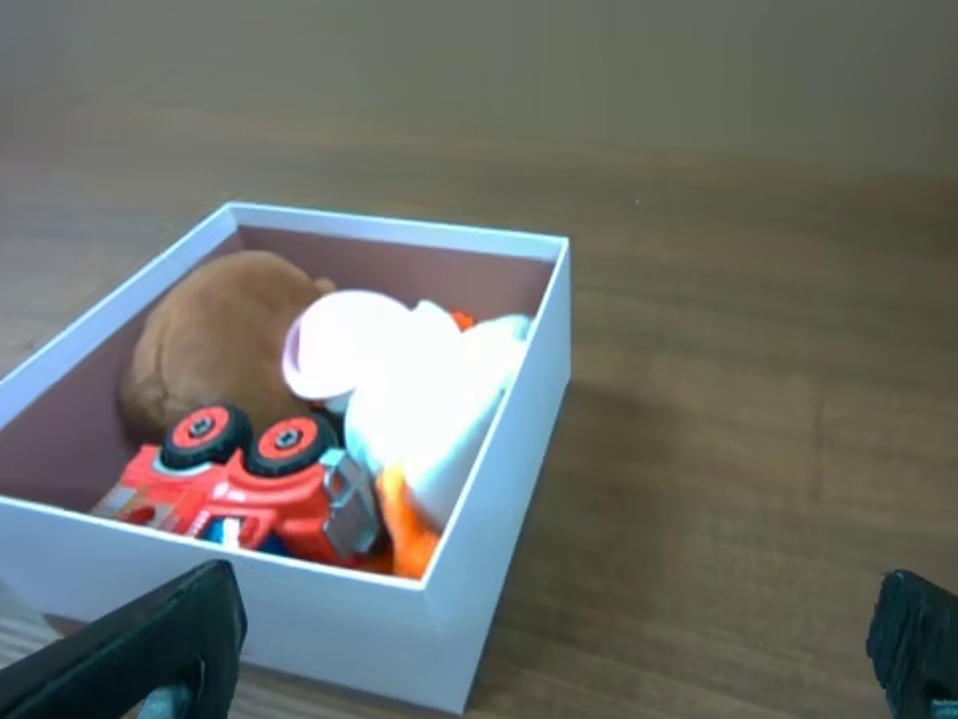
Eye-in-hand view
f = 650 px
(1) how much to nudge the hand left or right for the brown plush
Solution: 0.157 meters to the left
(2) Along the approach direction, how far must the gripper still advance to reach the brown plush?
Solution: approximately 0.183 meters
